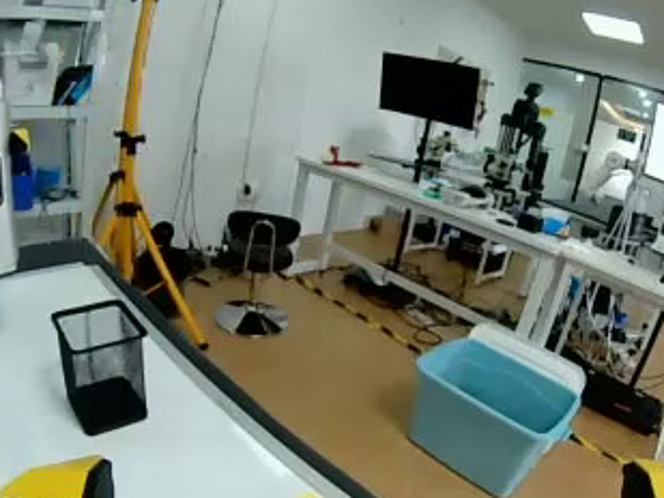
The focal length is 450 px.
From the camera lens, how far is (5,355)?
1.413ft

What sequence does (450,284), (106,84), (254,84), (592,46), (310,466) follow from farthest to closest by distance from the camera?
1. (592,46)
2. (450,284)
3. (254,84)
4. (106,84)
5. (310,466)

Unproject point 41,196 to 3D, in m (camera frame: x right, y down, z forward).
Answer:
(-1.322, -0.253, 1.749)

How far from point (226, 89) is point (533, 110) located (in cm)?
252.3

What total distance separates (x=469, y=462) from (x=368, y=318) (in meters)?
1.182

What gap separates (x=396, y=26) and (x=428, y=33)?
0.511m

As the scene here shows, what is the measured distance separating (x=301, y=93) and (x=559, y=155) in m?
3.737

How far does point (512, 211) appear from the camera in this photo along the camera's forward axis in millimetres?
2078

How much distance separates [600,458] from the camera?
1.480 metres

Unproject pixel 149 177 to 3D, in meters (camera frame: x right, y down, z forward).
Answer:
(-1.086, -0.432, 2.518)

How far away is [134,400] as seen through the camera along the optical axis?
1.285 feet

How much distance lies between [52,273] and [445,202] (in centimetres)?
170.2

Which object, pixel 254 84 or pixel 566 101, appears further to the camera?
pixel 566 101

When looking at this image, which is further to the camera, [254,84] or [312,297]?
[254,84]

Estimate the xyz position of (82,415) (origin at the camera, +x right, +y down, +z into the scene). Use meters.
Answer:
(-0.235, 0.150, 0.355)

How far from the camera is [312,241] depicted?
340.6 centimetres

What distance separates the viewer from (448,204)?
200.9 cm

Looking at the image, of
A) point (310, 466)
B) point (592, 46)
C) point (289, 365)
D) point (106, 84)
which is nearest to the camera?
point (310, 466)

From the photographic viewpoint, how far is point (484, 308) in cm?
292.6

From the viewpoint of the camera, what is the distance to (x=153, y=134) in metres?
2.451

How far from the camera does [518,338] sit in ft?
5.772

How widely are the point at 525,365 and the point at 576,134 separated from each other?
4.609 metres

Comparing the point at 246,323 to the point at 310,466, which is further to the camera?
the point at 246,323
